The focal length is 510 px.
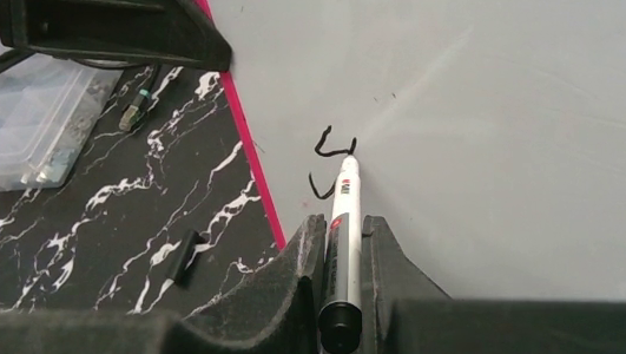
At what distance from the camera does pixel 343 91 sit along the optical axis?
22.1cm

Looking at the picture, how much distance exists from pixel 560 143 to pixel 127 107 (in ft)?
1.45

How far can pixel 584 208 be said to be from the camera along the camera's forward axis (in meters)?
0.20

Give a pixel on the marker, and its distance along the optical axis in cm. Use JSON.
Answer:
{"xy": [346, 216], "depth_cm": 15.5}

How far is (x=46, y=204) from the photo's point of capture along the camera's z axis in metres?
0.50

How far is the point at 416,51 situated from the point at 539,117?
0.05 m

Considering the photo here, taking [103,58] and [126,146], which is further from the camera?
[126,146]

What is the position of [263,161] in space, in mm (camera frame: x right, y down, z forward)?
(-24, -8, 266)

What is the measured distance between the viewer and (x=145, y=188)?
1.538 feet

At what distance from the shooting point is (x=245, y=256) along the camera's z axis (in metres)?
0.39

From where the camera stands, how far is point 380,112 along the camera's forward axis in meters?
0.22

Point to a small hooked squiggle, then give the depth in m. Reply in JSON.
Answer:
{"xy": [320, 151], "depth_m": 0.246}

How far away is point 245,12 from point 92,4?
2.39 inches

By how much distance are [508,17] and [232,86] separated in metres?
0.13

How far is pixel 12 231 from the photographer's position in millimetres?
495

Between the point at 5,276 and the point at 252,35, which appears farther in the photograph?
the point at 5,276

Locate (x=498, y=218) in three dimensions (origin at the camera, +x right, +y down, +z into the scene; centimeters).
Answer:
(8.3, 1.9, 22.2)

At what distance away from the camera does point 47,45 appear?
219mm

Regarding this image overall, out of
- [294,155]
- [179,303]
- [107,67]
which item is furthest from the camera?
[107,67]
